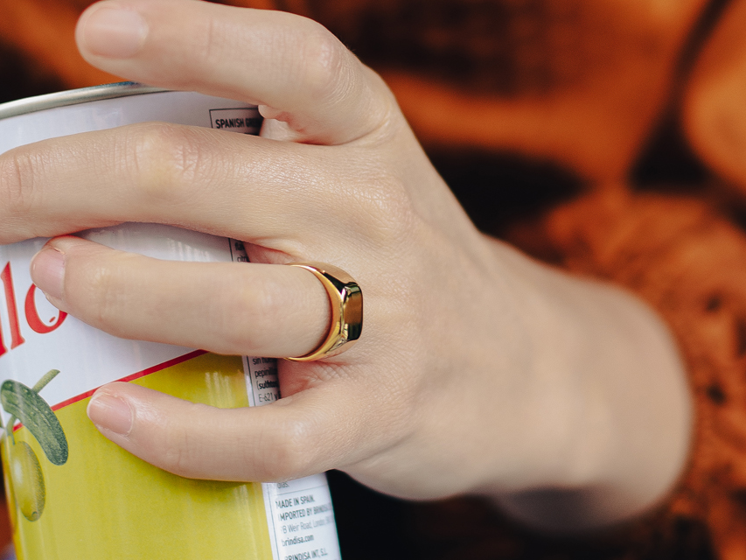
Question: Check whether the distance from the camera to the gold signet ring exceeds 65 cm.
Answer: No

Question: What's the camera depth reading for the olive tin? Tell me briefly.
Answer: About 30.9 cm from the camera.

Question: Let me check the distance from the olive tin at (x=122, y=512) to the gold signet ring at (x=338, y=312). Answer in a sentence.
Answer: It comes to 5.6 cm.

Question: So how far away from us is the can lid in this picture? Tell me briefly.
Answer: Maybe 30.1 cm.

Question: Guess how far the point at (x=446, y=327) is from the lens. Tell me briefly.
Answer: Depth: 33.3 cm.

